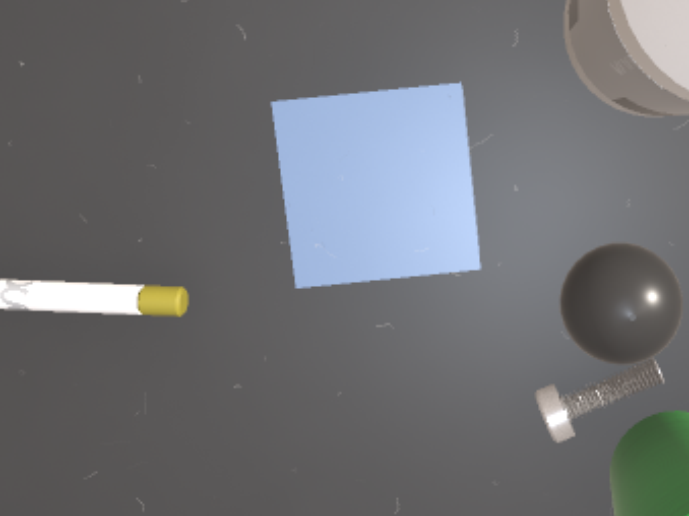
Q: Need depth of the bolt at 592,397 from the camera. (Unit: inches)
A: 10
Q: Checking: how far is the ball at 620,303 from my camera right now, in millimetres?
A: 230
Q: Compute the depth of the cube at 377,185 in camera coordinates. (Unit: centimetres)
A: 22
